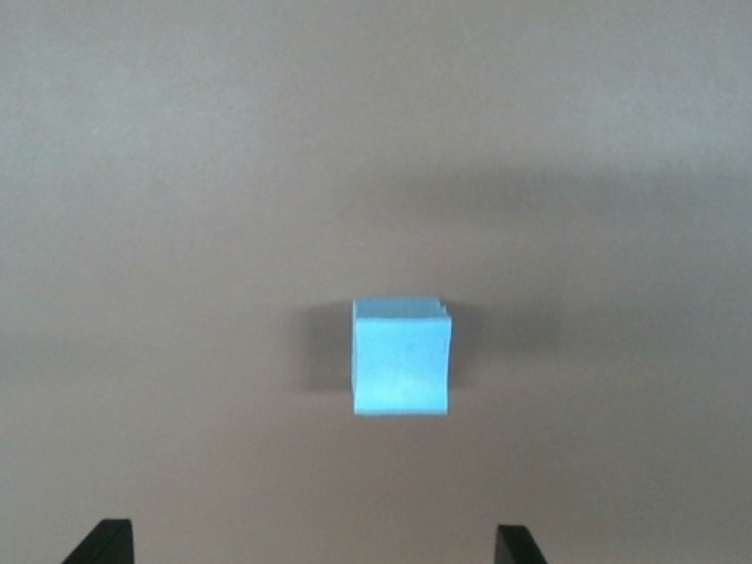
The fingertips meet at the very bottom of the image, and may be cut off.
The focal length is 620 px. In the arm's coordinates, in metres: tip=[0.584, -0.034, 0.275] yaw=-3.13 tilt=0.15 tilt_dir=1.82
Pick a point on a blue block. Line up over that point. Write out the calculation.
Blue block: at (399, 333)
Going straight down, the gripper lands at: (324, 326)
Gap right in the image ≈ 0.046 m
Gap up in the image ≈ 0.007 m
Image right, in the arm's axes = (cos(yaw), sin(yaw)) = (cos(-3.13), sin(-3.13)) = (-1.000, -0.012)
Image up, in the arm's axes = (-sin(yaw), cos(yaw)) = (0.012, -1.000)
Move = gap right · image right + gap up · image up = 0.046 · (-1.000, -0.012) + 0.007 · (0.012, -1.000) = (-0.046, -0.008) m
New position = tip + move = (0.584, -0.034) + (-0.046, -0.008) = (0.538, -0.042) m
Distance to move = √((-0.046)² + (-0.008)²) = 0.047 m
Already lined up (within 0.02 m)? 0.047 ≥ 0.02, so no
